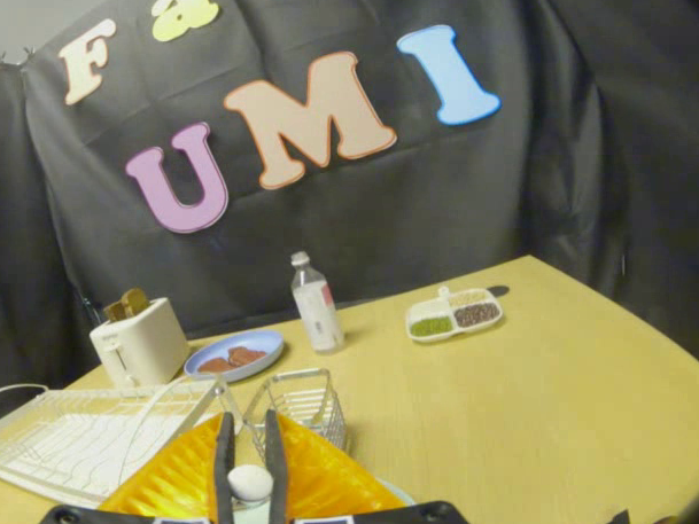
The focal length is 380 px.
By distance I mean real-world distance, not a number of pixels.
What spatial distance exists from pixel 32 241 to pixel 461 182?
1263mm

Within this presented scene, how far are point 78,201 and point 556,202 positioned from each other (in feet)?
4.52

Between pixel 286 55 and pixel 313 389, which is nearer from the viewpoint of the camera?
pixel 313 389

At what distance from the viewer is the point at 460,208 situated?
0.85 m

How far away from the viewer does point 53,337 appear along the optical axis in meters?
0.85

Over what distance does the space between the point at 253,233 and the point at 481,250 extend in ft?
1.92

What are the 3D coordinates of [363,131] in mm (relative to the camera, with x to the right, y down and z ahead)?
(47, -358, 861)

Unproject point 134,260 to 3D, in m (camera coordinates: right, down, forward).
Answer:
(-0.652, -0.007, 1.019)

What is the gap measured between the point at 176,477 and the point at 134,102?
120.1 centimetres

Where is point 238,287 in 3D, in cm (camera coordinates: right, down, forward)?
(-31.2, 8.2, 102.6)

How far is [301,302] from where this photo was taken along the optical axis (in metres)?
0.61

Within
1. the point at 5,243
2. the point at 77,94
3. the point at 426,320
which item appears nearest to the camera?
the point at 426,320

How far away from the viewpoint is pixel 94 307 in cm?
102.9

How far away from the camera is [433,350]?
1.741ft

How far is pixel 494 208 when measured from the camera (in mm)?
825

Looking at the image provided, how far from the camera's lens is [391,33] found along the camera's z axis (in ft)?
2.58

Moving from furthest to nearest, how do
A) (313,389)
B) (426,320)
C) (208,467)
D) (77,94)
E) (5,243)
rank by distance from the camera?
(77,94) → (5,243) → (426,320) → (313,389) → (208,467)

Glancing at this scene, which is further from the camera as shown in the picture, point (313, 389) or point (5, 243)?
point (5, 243)

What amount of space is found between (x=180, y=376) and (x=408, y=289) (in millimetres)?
578

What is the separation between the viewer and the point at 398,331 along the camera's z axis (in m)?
0.63

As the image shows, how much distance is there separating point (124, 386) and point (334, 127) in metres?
0.81

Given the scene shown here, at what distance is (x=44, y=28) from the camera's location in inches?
34.74

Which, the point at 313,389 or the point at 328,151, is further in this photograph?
the point at 328,151
